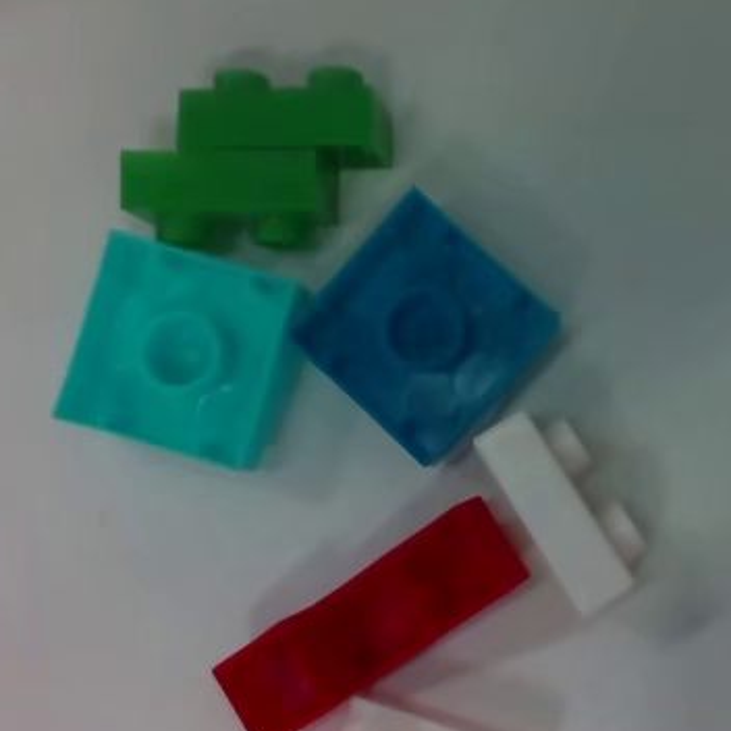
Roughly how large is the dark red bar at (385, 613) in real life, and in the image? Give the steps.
Actual size: about 4.8 cm
Opposite edges: (238, 711), (503, 536)
Size in pixels = sqrt((503 - 238)^2 + (711 - 536)^2) = 318 px
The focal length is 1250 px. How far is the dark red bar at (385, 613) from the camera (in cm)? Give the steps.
Distance = focal length * actual size / size in pixels = 1250 * 4.8 / 318 = 18.9 cm
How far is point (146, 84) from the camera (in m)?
0.215
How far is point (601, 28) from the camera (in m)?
0.209
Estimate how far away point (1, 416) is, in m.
0.210
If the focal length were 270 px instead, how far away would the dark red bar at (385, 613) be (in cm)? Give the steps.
Distance = focal length * actual size / size in pixels = 270 * 4.8 / 318 = 4.1 cm
